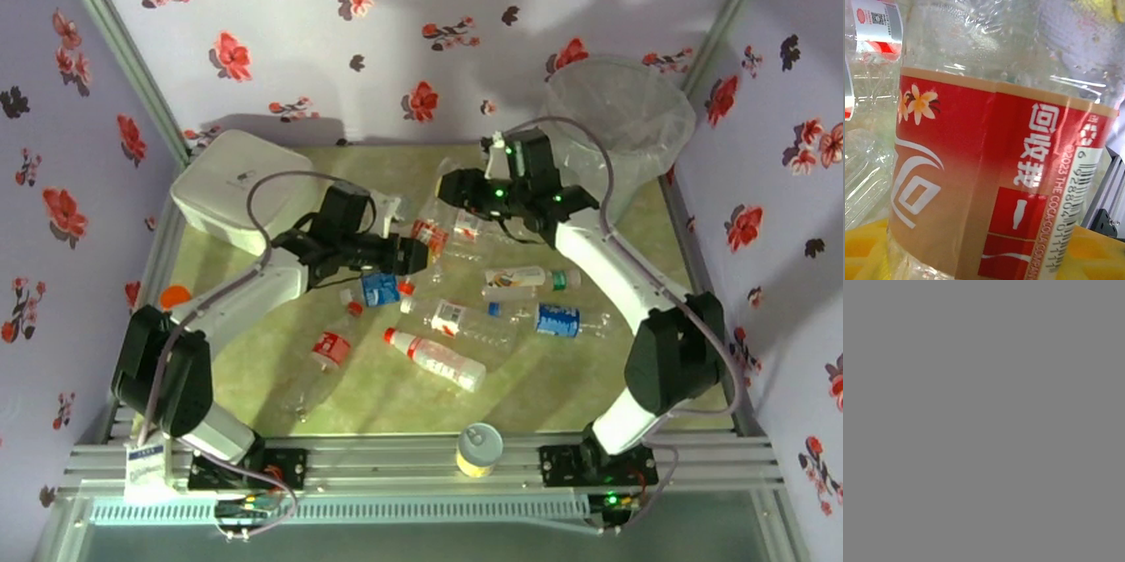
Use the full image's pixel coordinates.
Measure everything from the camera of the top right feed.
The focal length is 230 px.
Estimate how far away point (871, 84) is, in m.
0.269
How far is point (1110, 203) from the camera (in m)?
0.542
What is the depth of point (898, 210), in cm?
6.2
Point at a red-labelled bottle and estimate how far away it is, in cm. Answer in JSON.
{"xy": [1001, 175], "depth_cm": 5.2}
